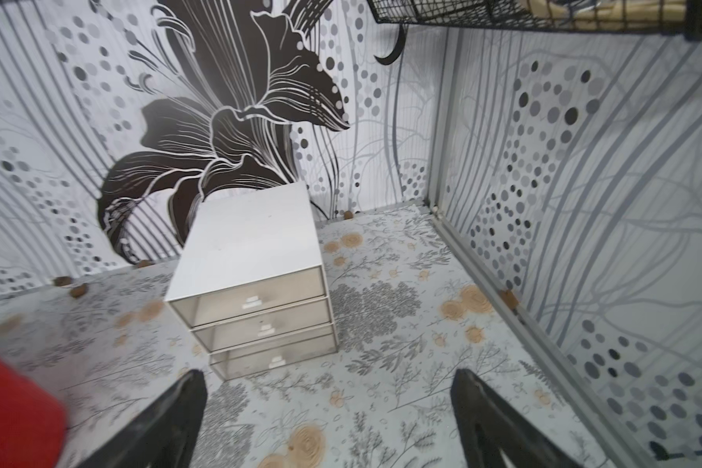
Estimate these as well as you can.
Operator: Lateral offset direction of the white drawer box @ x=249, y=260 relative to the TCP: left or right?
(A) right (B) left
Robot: B
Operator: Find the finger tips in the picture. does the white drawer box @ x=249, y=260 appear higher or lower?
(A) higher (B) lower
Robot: A
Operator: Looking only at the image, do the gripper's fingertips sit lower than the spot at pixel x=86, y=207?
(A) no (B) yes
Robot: B
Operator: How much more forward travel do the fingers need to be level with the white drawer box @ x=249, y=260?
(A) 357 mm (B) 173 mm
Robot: B
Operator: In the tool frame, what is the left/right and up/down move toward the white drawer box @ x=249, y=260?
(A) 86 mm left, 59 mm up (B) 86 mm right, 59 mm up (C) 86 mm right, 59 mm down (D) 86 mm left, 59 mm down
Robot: D
